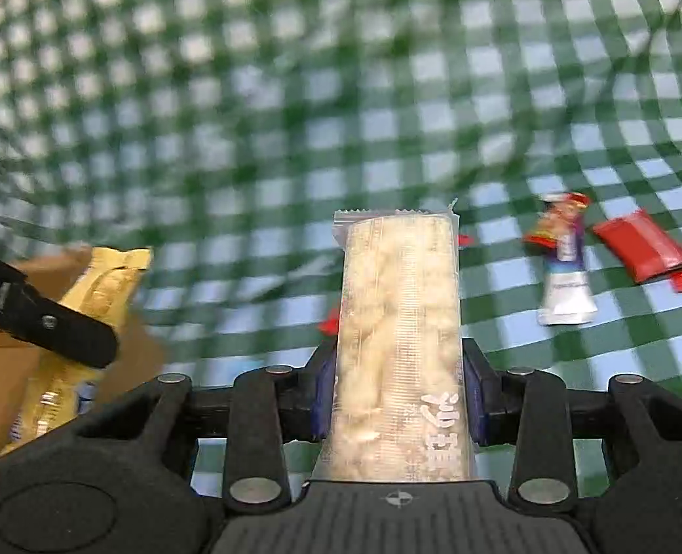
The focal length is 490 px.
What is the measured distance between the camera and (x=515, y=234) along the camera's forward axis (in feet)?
1.330

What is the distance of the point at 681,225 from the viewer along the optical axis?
343 millimetres

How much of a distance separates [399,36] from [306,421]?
45.9 centimetres

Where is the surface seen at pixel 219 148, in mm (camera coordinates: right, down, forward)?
(-128, -130, 490)

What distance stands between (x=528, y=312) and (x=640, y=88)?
313mm

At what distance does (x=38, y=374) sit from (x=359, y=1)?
444 mm

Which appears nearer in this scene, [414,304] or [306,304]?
[414,304]

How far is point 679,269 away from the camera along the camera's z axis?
12.31 inches

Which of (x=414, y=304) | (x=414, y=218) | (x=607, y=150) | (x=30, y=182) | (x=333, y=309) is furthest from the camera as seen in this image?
(x=30, y=182)

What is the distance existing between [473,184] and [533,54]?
0.527 ft

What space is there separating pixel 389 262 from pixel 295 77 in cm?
37.7

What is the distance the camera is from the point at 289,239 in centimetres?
48.9

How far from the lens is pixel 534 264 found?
37.2 cm

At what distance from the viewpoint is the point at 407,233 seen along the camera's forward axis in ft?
0.511

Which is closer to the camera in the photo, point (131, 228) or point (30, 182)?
point (131, 228)

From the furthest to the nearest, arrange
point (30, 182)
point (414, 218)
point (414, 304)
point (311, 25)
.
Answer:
point (30, 182) > point (311, 25) > point (414, 218) > point (414, 304)

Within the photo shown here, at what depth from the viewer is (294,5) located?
0.493 metres

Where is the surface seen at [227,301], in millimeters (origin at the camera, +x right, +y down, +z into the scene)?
(-108, 24, 458)

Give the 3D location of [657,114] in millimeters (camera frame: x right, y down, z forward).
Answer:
(345, -175, 436)

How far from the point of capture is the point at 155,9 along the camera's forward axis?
51.3 centimetres

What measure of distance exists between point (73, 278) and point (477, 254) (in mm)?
343

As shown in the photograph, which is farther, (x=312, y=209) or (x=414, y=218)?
(x=312, y=209)

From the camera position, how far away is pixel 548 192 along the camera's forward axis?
43.3cm
